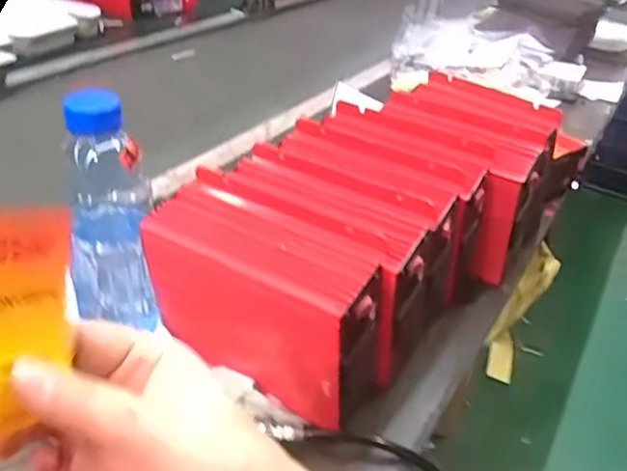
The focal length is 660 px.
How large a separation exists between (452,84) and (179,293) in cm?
38.7

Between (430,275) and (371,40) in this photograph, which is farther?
(371,40)

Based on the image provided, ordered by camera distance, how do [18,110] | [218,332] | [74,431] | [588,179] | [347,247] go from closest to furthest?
[74,431] < [347,247] < [218,332] < [18,110] < [588,179]

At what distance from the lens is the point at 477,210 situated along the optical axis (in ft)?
1.877

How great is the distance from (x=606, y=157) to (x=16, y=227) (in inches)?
88.84

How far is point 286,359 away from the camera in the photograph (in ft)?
1.635

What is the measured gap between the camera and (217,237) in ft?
1.499

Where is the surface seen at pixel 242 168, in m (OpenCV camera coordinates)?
(-0.057, -0.054, 0.527)

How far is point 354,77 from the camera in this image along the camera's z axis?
122.8 centimetres

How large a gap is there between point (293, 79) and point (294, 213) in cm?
78.2

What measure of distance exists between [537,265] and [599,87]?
0.365 m

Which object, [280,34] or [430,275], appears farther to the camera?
[280,34]

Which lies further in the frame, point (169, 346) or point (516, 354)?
point (516, 354)

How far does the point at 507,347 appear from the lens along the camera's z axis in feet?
5.236

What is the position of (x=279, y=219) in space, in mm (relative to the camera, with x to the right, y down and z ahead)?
(-24, -11, 462)

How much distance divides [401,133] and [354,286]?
0.776 feet

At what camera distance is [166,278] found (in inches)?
19.47

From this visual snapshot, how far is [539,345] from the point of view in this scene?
161.3 cm

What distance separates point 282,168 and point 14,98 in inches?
26.16

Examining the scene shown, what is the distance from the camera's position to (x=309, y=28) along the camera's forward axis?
1167 mm

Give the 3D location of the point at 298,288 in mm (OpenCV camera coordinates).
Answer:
(-10, 33, 420)

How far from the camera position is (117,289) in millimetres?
528

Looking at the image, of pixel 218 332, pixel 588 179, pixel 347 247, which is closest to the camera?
pixel 347 247
